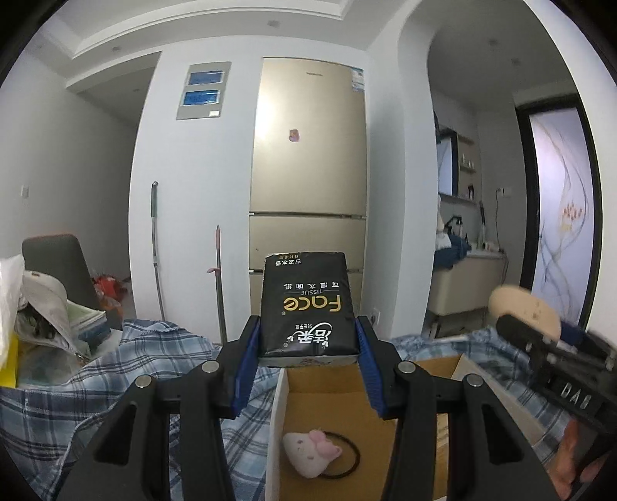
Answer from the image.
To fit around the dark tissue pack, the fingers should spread 1.8 inches.
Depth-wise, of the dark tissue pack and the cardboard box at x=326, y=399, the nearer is the dark tissue pack.
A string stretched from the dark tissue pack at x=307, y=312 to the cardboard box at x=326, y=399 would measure 7.3 inches.
